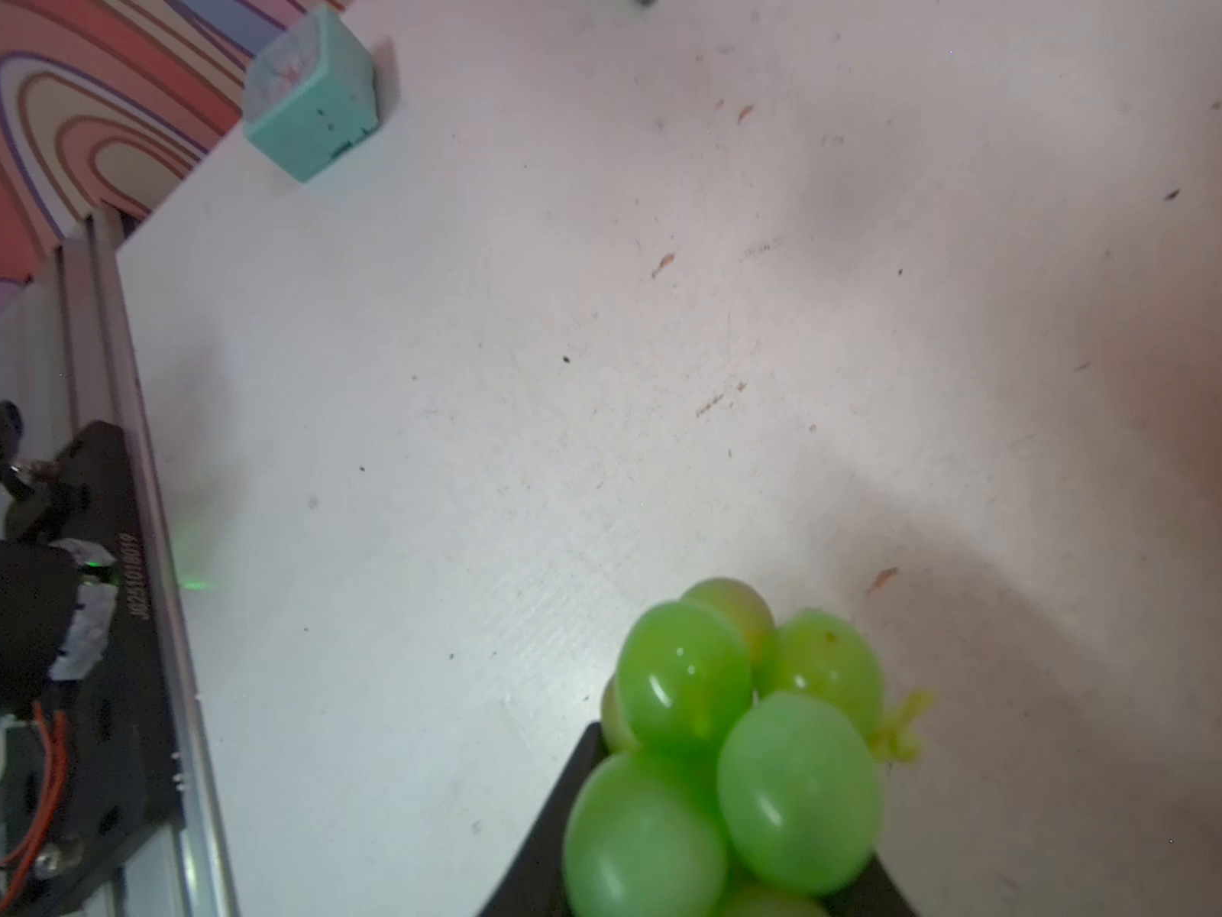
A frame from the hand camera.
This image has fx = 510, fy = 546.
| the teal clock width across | 0.079 meters. |
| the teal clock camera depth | 0.263 meters. |
